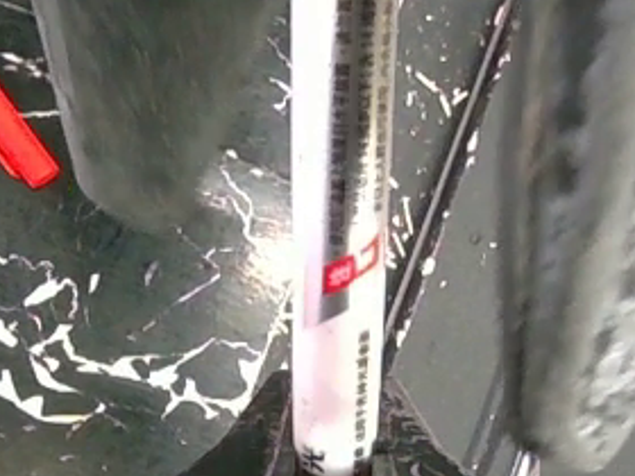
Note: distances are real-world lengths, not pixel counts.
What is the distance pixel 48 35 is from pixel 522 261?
61 mm

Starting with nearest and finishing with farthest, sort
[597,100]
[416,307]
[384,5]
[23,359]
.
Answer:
1. [597,100]
2. [384,5]
3. [23,359]
4. [416,307]

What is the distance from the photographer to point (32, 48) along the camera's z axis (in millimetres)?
306

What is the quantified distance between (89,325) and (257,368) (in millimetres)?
59

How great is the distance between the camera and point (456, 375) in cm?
32.5

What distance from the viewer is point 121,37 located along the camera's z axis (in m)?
0.098

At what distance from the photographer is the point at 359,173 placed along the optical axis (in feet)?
0.299

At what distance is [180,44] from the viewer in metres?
0.104

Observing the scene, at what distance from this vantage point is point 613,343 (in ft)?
0.208

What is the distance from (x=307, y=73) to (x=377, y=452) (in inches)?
1.85

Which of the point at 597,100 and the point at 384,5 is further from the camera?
the point at 384,5

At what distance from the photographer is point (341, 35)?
0.280ft

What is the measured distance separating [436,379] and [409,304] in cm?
2.9

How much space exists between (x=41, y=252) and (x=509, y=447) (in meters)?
0.182

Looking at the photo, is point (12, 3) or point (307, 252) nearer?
point (307, 252)

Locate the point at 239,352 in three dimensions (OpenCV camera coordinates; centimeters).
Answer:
(-2.7, 4.0, 31.1)

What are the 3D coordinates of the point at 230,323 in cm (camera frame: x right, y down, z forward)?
(-3.0, 3.0, 31.1)

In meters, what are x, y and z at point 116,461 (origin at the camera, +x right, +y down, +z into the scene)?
(-0.068, 0.076, 0.299)

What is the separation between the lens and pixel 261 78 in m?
0.321

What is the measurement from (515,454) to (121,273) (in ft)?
0.520

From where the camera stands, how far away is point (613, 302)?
6.1 centimetres

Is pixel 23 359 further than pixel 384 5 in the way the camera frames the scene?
Yes

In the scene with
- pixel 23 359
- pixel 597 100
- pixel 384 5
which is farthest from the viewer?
pixel 23 359
